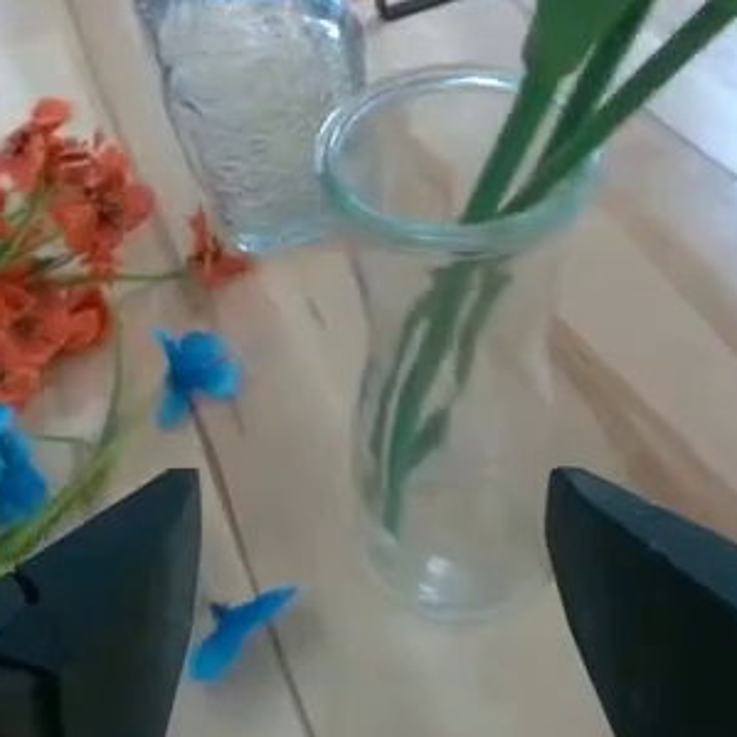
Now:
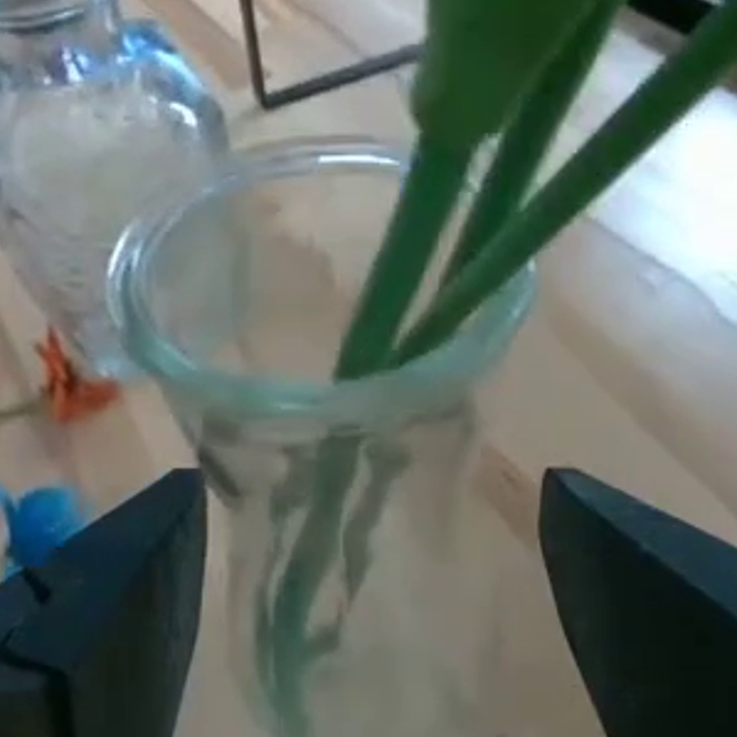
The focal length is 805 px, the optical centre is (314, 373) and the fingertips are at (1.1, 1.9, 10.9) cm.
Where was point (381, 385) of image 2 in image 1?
[492, 228]
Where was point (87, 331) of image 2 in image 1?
[234, 210]
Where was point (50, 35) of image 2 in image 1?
out of view
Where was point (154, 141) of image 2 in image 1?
[302, 49]
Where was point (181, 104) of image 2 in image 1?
[328, 21]
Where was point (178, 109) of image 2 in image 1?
[326, 25]
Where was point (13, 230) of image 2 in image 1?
[187, 120]
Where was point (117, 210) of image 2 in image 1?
[270, 107]
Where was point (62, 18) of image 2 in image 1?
out of view
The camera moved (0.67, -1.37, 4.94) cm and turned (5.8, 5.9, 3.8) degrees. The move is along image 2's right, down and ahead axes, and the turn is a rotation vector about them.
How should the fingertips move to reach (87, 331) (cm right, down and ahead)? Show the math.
In image 1: (234, 210)
Lens distortion: small
With the camera's turn undone = (234, 210) rotated by (-5.8, -5.9, -3.8) degrees = (143, 300)
Parallax in x = 143 - 87 = 56 px
Pixels from centre = 143 - 314 = -171 px
Depth = (focal length × move right - pixels from centre × move ahead) / parallax = (805 × 0.67 - (-171) × 4.94) / 56 = (539.35 - (-844.74)) / 56 = 1384.09 / 56 = 24.7 cm
Right of the camera = (x - centre x) × depth / focal length = (87 - 314) × 24.7 / 805 = -7.0 cm
Down from the camera = (y - centre y) × depth / focal length = (331 - 373) × 24.7 / 805 = -1.3 cm
From the fingertips = (right, down, depth) - fingertips = (-7.0, -1.3, 24.7) - (1.1, 1.9, 10.9) = (-8.1, -3.2, 13.8) cm
Would closing now pinch that exact spot? no
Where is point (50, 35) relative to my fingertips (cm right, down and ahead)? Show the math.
In image 1: out of view, so can't triangulate
Depth by eye ≈ 19.3 cm
Right of the camera = (x - centre x) × depth / focal length = (50 - 314) × 19.3 / 805 = -6.3 cm
Down from the camera = (y - centre y) × depth / focal length = (35 - 373) × 19.3 / 805 = -8.1 cm
From the fingertips = (right, down, depth) - fingertips = (-6.3, -8.1, 19.3) - (1.1, 1.9, 10.9) = (-7.4, -10.0, 8.4) cm
Would closing now pinch that exact spot? no
